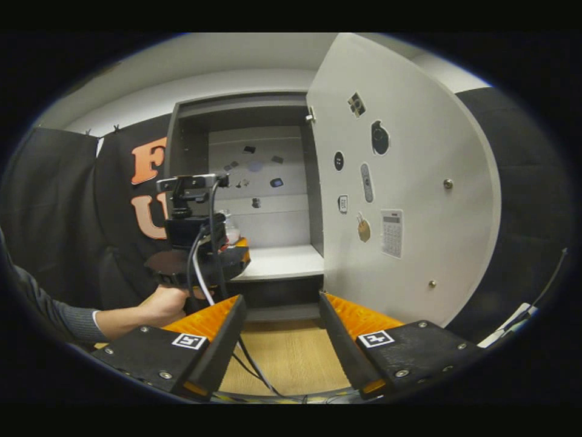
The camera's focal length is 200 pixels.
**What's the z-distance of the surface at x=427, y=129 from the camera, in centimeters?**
11.7 cm

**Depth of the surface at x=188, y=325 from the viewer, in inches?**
3.4 in

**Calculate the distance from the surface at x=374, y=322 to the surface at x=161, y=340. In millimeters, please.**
117 mm

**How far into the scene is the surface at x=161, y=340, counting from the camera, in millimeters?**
58 mm

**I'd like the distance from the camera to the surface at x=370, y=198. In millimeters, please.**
251 mm

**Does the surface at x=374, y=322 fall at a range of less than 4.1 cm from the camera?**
no

